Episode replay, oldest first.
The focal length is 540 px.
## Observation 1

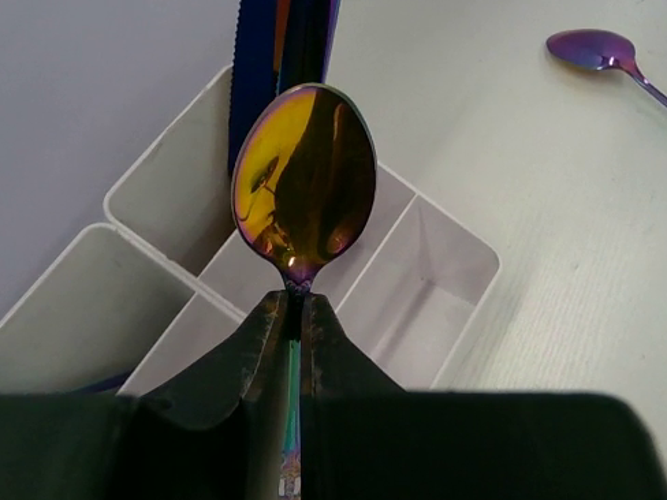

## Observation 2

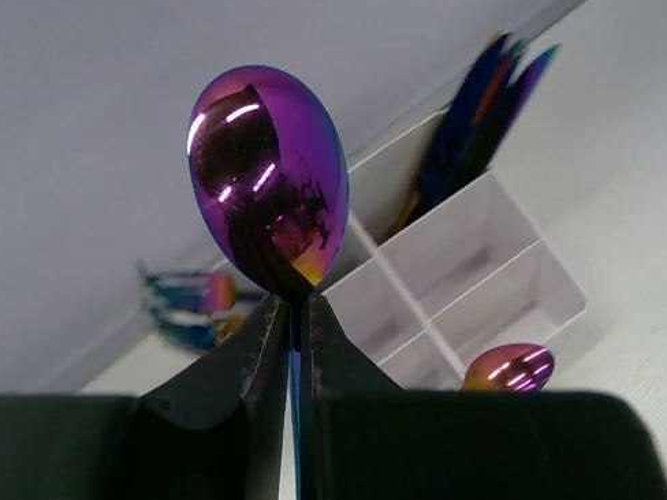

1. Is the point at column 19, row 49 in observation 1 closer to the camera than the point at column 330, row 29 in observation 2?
yes
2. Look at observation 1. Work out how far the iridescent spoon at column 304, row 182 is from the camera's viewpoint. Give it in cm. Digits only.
12.6
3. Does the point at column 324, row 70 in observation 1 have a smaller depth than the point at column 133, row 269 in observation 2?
yes
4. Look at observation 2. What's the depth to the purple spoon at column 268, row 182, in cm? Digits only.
11.7
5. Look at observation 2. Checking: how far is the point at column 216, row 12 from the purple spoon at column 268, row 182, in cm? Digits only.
27.3
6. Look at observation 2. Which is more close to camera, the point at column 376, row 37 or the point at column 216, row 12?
point at column 216, row 12
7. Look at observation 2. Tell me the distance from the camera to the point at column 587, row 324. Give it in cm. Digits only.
40.1
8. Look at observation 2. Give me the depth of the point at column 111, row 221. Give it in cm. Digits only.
40.0
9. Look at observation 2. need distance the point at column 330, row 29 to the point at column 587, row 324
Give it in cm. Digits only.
29.6
